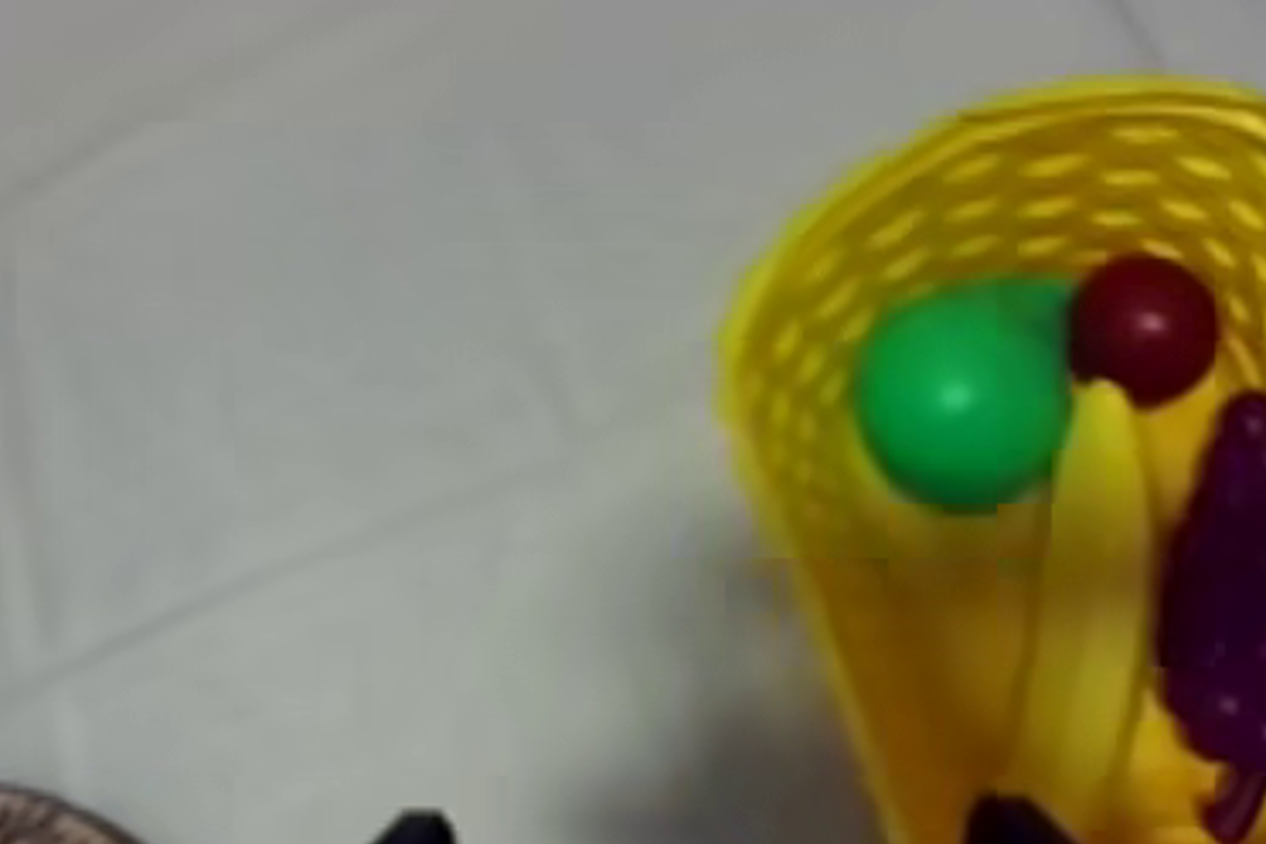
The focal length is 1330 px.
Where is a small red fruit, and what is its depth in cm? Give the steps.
Position in the image: (1141, 321)
Opposite edges: (1143, 256), (1143, 403)
Apparent span = 403 - 256 = 147 px
Physical span ≈ 4.4 cm
Depth = focal length * physical span / apparent span = 1330 * 4.4 / 147 = 39.8 cm
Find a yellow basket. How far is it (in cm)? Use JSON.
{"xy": [1087, 168], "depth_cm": 36.0}
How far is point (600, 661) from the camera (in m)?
0.42
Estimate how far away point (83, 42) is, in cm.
43.7
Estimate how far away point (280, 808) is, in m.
0.43
